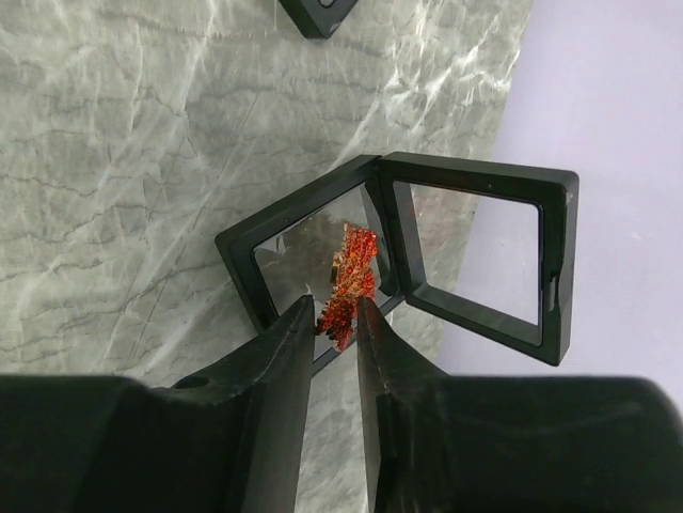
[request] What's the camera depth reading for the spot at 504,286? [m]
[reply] 0.266
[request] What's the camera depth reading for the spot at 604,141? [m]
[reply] 0.228
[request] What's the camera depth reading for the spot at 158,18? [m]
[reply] 0.106
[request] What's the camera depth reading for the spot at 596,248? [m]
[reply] 0.229
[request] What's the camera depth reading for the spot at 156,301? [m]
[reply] 0.126
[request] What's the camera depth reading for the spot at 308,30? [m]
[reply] 0.130
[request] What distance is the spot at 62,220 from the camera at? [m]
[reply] 0.104
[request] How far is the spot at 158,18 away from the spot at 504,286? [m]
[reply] 0.232
